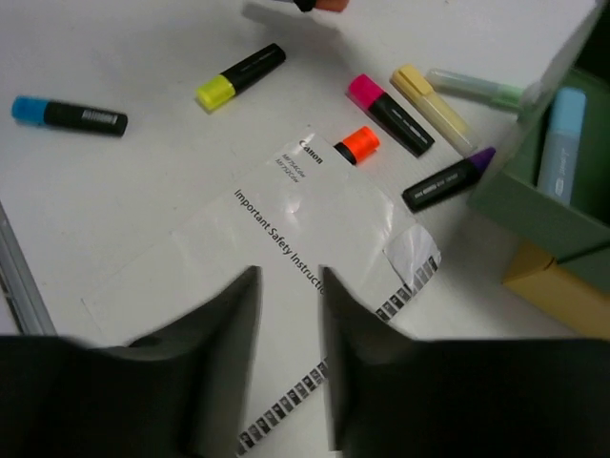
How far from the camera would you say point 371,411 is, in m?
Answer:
roughly 0.053 metres
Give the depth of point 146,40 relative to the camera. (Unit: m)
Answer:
roughly 0.409 metres
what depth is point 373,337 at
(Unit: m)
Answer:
roughly 0.080 metres
